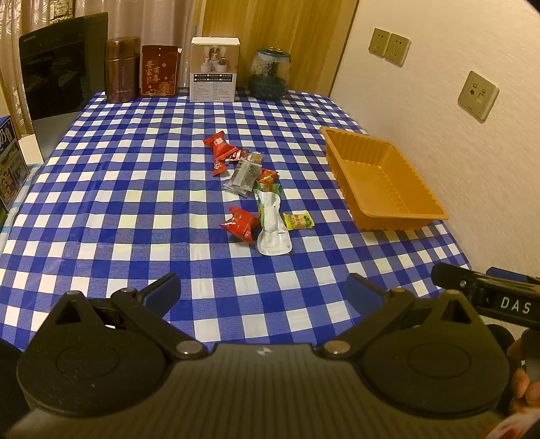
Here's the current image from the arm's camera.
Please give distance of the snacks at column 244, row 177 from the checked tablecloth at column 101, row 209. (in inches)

9.6

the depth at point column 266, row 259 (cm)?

33.9

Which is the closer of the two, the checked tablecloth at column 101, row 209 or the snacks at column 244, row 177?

checked tablecloth

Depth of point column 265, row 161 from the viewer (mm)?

503

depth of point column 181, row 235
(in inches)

13.4

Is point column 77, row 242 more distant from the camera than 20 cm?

Yes

